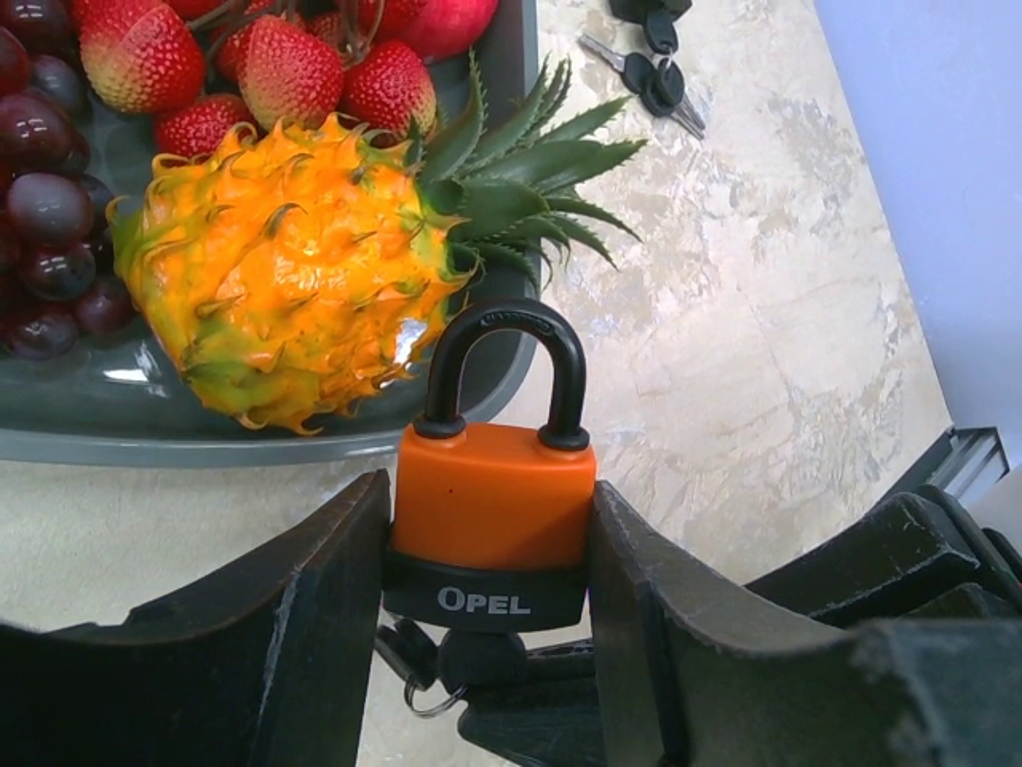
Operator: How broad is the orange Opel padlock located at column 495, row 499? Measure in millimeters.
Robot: Around 40 mm.
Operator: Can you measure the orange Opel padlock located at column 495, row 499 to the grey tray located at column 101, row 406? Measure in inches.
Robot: Around 7.3 in.
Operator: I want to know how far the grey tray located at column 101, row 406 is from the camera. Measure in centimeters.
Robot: Around 23.1 cm.
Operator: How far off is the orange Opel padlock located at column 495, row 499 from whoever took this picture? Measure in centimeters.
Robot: Around 12.7 cm.
